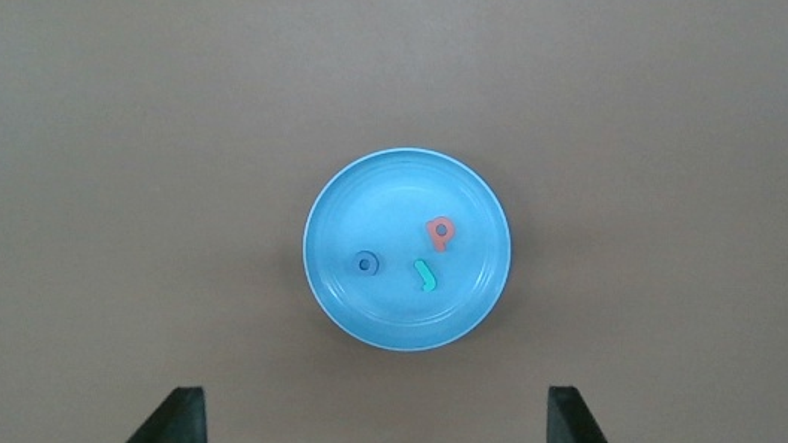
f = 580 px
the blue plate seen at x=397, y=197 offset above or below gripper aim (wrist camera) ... Up 0.011 m
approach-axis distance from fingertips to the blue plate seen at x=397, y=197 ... 0.403 m
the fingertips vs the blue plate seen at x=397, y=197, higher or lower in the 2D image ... Lower
